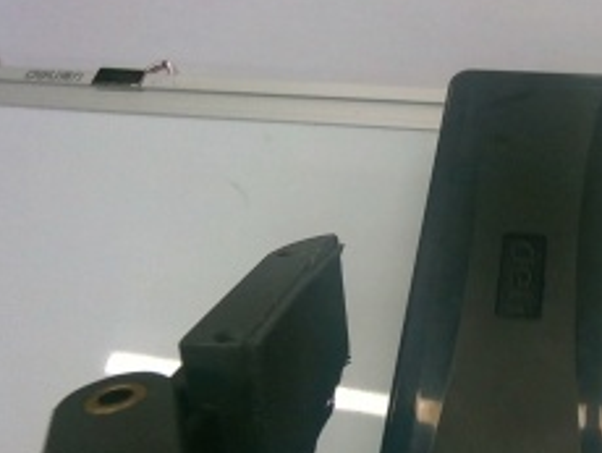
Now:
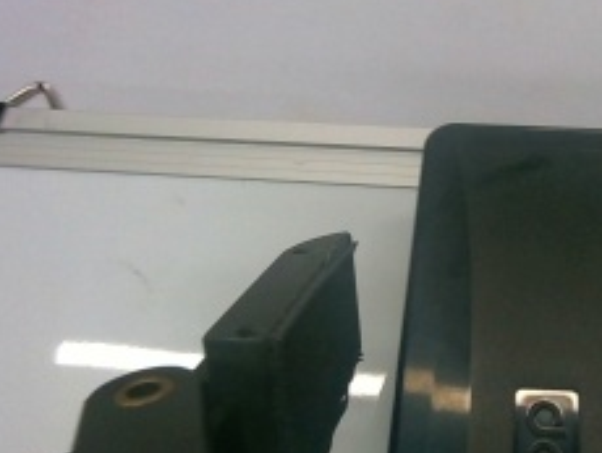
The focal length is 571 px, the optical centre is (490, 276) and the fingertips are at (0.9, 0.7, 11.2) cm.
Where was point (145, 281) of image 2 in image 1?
[245, 197]
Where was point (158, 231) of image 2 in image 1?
[253, 161]
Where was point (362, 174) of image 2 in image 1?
[401, 121]
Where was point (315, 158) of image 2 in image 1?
[368, 109]
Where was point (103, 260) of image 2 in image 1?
[212, 180]
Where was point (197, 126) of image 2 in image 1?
[282, 87]
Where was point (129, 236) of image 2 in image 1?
[231, 164]
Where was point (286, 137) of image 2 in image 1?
[347, 95]
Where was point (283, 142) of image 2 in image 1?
[345, 99]
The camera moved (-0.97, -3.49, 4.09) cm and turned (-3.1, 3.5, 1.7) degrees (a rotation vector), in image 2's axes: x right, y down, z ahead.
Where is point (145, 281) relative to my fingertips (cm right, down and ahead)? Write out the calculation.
Match in image 1: (245, 197)
Lens distortion: small
With the camera's turn undone = (245, 197) rotated by (3.1, -3.5, -1.7) degrees = (197, 171)
Parallax in y = 171 − 281 = -110 px
Pixels from centre = 171 − 276 = -105 px
Depth = (focal length × move down − pixels from centre × move ahead) ÷ parallax = (571 × (-3.49) − (-105) × 4.09) ÷ (-110) = (-1992.79 − (-429.45)) ÷ (-110) = -1563.34 ÷ (-110) = 14.2 cm
Right of the camera = (x − centre x) × depth ÷ focal length = (145 − 490) × 14.2 ÷ 571 = -8.6 cm
Down from the camera = (y − centre y) × depth ÷ focal length = (281 − 276) × 14.2 ÷ 571 = 0.1 cm
From the fingertips = (right, down, depth) − fingertips = (-8.6, 0.1, 14.2) − (0.9, 0.7, 11.2) = (-9.5, -0.6, 3.0) cm
If I closed now, would that point be between the fingertips? no
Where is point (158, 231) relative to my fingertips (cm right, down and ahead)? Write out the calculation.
Match in image 1: (253, 161)
Lens distortion: small
With the camera's turn undone = (253, 161) rotated by (3.1, -3.5, -1.7) degrees = (204, 133)
Parallax in y = 133 − 231 = -98 px
Pixels from centre = 133 − 276 = -143 px
Depth = (focal length × move down − pixels from centre × move ahead) ÷ parallax = (571 × (-3.49) − (-143) × 4.09) ÷ (-98) = (-1992.79 − (-584.87)) ÷ (-98) = -1407.92 ÷ (-98) = 14.4 cm
Right of the camera = (x − centre x) × depth ÷ focal length = (158 − 490) × 14.4 ÷ 571 = -8.4 cm
Down from the camera = (y − centre y) × depth ÷ focal length = (231 − 276) × 14.4 ÷ 571 = -1.1 cm
From the fingertips = (right, down, depth) − fingertips = (-8.4, -1.1, 14.4) − (0.9, 0.7, 11.2) = (-9.3, -1.8, 3.2) cm
If I closed now, would that point be between the fingertips? no
